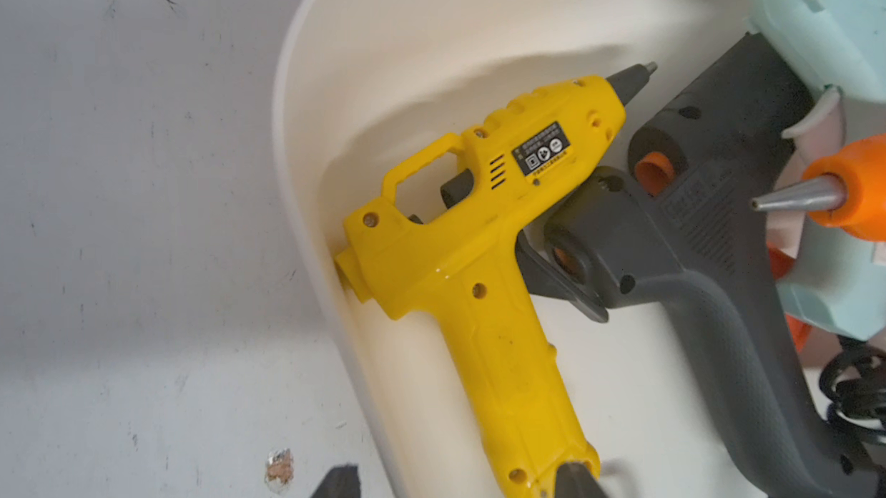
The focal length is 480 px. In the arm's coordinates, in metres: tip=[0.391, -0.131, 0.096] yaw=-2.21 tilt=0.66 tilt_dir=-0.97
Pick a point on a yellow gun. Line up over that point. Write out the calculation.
Yellow gun: pixel (443, 267)
Where the gripper would land: (356, 370)
Offset right in the image ≈ 0.021 m
Offset up in the image ≈ 0.034 m
Image right, in the arm's axes = (cos(yaw), sin(yaw)) = (cos(-2.21), sin(-2.21)) = (-0.597, -0.803)
Image up, in the arm's axes = (-sin(yaw), cos(yaw)) = (0.803, -0.597)
Move = offset right · image right + offset up · image up = 0.021 · (-0.597, -0.803) + 0.034 · (0.803, -0.597) = (0.015, -0.037) m
Goal = tip + move = (0.391, -0.131) + (0.015, -0.037) = (0.406, -0.168) m
Distance to move = √(0.015² + (-0.037)²) = 0.040 m
Lined up already (within 0.02 m)? 0.040 ≥ 0.02, so no
